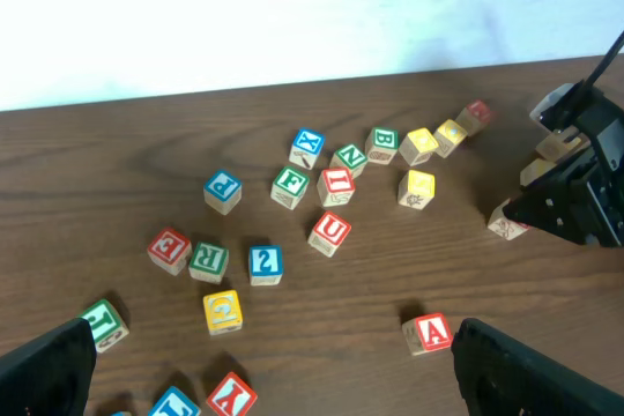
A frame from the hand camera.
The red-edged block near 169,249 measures 3.8 cm across.
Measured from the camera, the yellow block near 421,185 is 41.3 cm away.
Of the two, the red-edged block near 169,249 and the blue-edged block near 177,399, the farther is the red-edged block.
